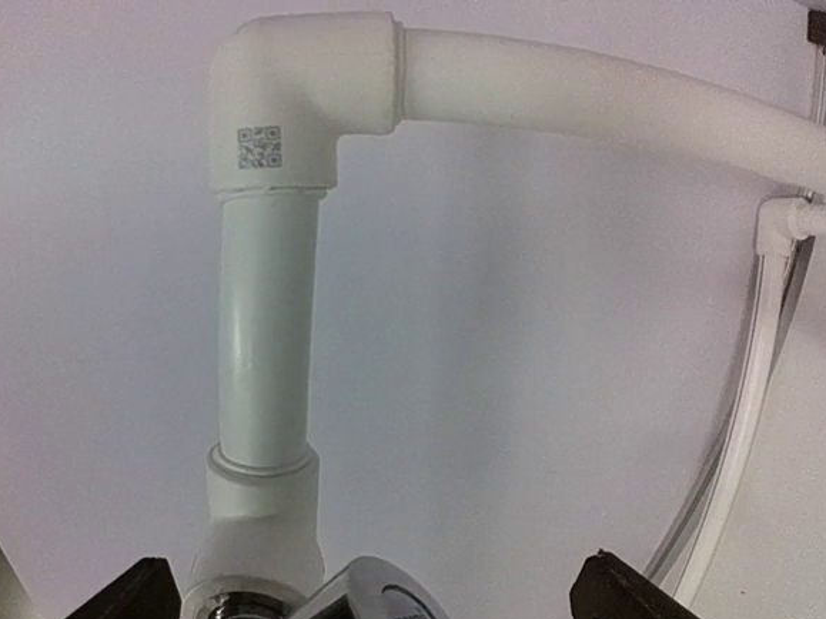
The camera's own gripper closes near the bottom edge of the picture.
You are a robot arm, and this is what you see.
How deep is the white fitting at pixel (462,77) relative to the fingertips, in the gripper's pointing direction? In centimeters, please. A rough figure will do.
The white fitting at pixel (462,77) is 6 centimeters ahead.
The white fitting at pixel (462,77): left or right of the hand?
Right, judging by the image.
